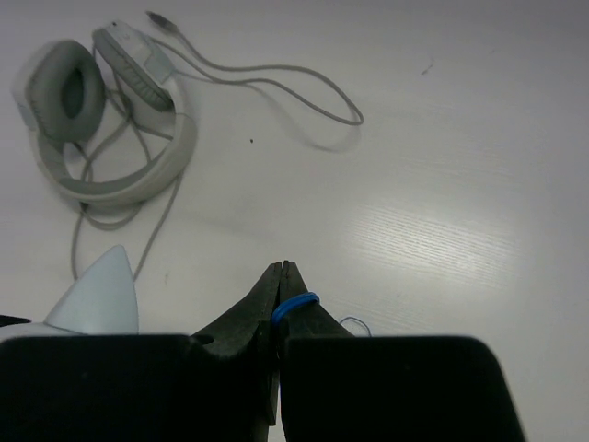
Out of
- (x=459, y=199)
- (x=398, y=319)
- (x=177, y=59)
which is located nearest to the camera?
(x=398, y=319)

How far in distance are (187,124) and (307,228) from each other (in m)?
0.177

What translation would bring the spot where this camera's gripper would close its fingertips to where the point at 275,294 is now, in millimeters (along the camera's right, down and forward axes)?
(-1, 1, -43)

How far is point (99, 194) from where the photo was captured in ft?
1.282

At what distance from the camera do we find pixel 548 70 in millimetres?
413

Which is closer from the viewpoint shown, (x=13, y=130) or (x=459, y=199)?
(x=459, y=199)

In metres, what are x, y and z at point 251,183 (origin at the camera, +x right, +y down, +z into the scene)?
(-0.052, -0.046, 0.422)

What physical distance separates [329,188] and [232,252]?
12.9 cm

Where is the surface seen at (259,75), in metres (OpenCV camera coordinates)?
(-0.047, -0.187, 0.458)

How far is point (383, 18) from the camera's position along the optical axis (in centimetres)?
45.8

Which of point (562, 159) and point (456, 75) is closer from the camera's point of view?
point (562, 159)

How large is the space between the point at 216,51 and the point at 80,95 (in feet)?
0.586

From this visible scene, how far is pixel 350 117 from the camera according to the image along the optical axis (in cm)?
42.9

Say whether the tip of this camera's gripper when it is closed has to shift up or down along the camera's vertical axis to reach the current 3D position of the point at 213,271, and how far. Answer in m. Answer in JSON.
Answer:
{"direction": "down", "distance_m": 0.033}

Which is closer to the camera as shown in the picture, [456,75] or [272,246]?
[272,246]

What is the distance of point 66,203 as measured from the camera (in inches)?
17.52

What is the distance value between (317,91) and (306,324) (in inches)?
15.92

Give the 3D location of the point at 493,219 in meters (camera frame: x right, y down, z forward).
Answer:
(0.206, -0.004, 0.377)

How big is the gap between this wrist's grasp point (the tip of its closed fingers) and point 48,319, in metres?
0.109

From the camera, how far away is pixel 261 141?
43.4 cm

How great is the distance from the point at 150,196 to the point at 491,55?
436 mm

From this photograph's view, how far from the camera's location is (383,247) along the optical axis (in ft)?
1.261

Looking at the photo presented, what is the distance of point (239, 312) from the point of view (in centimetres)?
9.2

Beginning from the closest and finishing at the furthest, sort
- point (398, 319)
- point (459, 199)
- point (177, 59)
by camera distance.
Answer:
point (398, 319) → point (459, 199) → point (177, 59)

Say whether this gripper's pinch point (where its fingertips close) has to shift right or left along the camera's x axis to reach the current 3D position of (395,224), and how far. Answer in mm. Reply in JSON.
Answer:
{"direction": "right", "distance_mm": 111}

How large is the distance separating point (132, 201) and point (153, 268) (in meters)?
0.080

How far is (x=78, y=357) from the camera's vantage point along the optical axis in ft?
0.106
